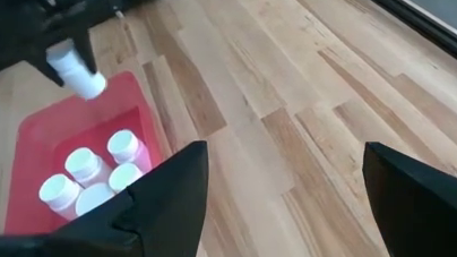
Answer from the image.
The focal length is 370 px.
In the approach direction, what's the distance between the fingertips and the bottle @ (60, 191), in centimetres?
26.4

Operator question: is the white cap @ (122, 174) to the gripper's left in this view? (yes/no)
yes

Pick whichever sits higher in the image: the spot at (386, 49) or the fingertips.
the spot at (386, 49)

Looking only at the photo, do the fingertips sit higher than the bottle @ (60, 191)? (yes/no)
yes

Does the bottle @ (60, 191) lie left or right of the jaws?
left

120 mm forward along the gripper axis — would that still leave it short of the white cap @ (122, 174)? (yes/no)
yes

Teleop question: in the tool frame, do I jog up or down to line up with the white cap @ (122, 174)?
down

